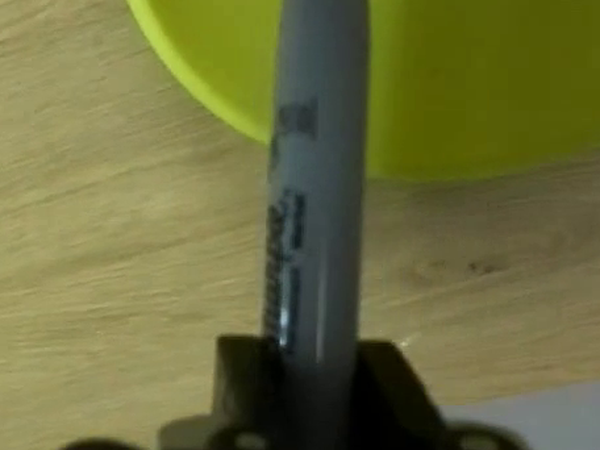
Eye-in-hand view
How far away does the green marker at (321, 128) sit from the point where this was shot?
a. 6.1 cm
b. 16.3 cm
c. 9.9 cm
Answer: b. 16.3 cm
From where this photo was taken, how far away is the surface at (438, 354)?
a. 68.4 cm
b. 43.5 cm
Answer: b. 43.5 cm
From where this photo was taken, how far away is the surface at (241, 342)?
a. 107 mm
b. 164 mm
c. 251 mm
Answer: b. 164 mm
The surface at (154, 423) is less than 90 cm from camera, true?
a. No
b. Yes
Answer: b. Yes
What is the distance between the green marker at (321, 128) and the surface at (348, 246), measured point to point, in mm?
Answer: 20 mm
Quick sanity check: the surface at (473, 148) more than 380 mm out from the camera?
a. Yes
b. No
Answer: b. No
